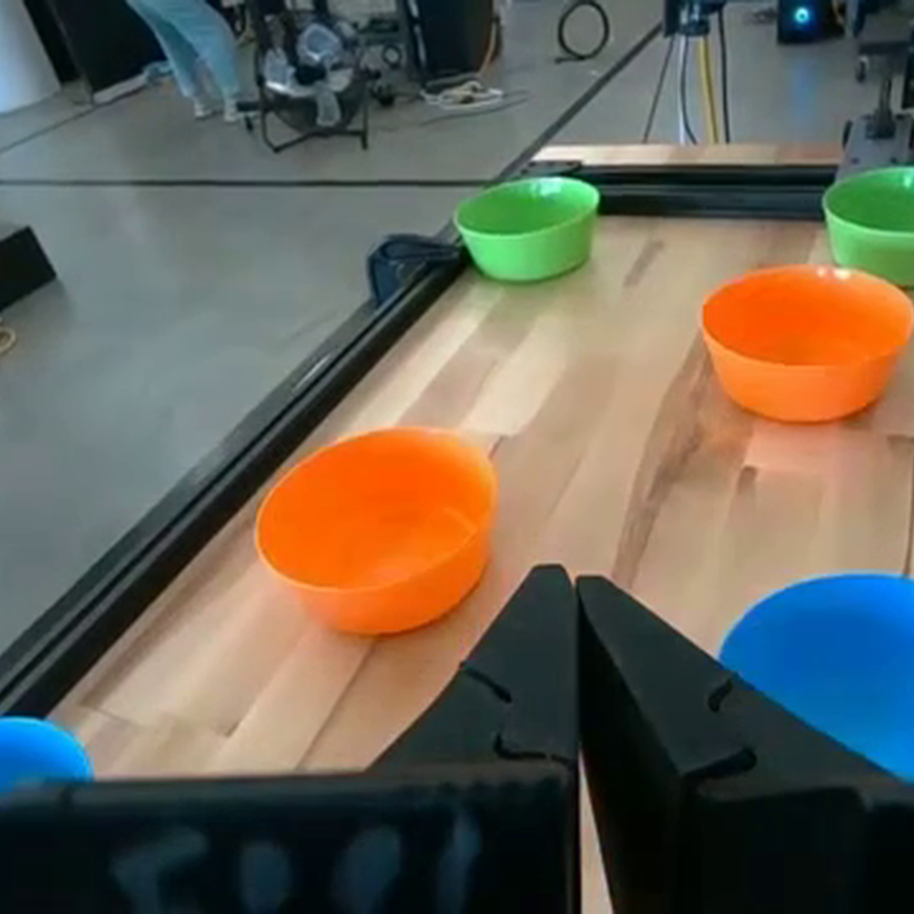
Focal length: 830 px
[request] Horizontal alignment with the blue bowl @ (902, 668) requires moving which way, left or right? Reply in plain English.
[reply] The side of the gripper that the blue bowl @ (902, 668) is on is the right.
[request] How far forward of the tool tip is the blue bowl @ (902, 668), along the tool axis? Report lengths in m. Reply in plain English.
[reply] The remaining forward travel before the fingers are even with the blue bowl @ (902, 668) is 0.178 meters.
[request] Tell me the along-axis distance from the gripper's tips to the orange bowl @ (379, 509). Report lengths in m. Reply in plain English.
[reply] Along where the gripper points, the separation between its tips and the orange bowl @ (379, 509) is 0.324 meters.
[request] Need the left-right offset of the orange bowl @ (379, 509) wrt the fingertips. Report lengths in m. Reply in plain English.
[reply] The lateral offset of the orange bowl @ (379, 509) from the gripper fingertips is 0.082 meters to the left.
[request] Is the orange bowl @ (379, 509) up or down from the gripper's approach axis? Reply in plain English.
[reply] In gripper coordinates, pointing straight at the orange bowl @ (379, 509) requires the gripper to move down.
